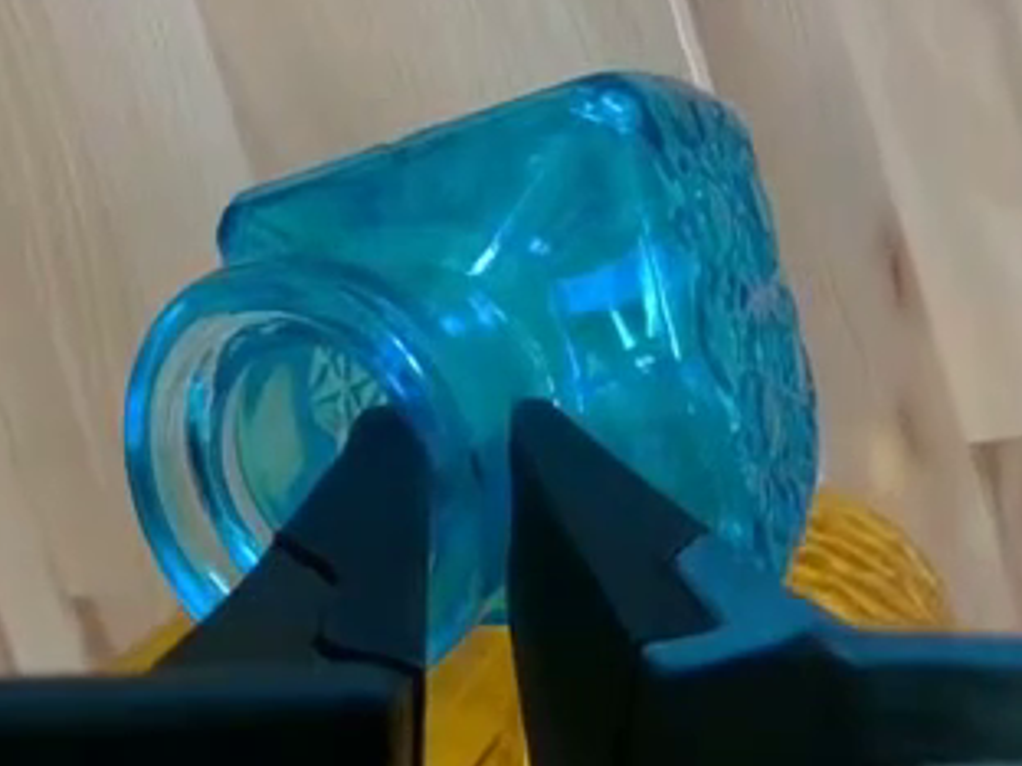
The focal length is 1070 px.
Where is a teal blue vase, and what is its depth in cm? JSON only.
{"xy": [525, 256], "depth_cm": 12.2}
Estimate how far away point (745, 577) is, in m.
0.07
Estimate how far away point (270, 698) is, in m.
0.04
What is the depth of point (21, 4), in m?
0.29
